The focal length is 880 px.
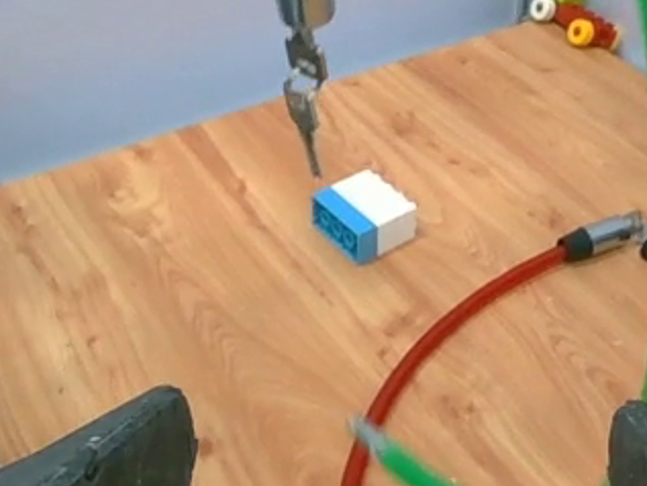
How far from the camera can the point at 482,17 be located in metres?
1.04

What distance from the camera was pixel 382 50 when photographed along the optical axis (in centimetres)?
99.0

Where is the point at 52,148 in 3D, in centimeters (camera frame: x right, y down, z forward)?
(-25.1, -8.8, 86.7)

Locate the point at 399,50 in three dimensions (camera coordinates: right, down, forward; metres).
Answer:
(0.089, -0.216, 1.001)

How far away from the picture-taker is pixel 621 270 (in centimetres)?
67.9

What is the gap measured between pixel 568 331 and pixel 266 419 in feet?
0.75

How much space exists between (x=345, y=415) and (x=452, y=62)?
47.5cm

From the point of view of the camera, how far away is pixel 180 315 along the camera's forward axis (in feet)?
2.17

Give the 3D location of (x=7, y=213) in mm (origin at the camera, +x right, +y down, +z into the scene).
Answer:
(-256, -23, 759)

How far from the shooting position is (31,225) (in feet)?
2.44

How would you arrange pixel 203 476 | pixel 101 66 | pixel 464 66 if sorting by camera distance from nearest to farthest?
1. pixel 203 476
2. pixel 101 66
3. pixel 464 66

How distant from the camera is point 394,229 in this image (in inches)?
27.46

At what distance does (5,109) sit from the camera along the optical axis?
82.7 centimetres

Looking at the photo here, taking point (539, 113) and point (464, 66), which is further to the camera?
point (464, 66)

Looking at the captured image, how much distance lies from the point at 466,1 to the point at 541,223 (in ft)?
1.26

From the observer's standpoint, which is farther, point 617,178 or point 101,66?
point 101,66

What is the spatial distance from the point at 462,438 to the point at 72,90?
0.50 metres

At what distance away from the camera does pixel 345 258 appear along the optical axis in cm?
70.2

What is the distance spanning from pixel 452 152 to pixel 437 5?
26.1cm

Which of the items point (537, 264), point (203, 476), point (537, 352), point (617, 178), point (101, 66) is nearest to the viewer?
point (203, 476)

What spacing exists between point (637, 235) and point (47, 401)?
46.7 centimetres

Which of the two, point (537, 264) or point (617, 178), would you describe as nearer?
point (537, 264)

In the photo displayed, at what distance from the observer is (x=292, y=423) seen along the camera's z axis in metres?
0.58
